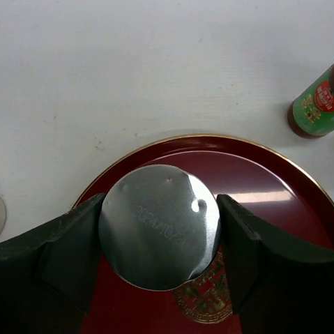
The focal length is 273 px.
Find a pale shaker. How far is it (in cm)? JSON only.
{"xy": [159, 232], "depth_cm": 12.4}
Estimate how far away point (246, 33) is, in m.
0.340
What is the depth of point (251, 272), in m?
0.087
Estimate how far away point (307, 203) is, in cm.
29.2
